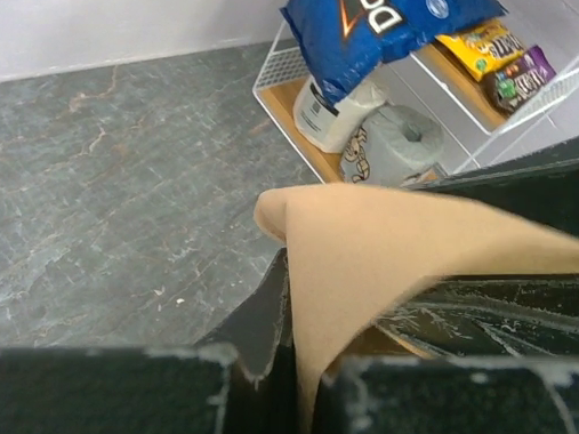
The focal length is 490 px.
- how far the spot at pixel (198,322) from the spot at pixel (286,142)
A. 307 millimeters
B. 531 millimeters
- A
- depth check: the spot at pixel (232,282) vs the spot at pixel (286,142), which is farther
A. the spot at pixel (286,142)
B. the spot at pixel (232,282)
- A
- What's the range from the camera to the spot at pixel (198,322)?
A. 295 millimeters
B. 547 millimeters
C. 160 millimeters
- B
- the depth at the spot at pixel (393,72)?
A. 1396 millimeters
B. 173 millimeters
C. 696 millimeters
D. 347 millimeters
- C
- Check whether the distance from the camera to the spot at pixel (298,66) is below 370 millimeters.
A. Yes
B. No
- B
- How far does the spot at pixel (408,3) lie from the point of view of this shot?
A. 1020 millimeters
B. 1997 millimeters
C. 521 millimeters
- C
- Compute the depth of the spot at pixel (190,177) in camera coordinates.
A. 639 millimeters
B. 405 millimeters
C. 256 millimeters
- A
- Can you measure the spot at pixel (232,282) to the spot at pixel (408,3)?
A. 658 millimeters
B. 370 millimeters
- B
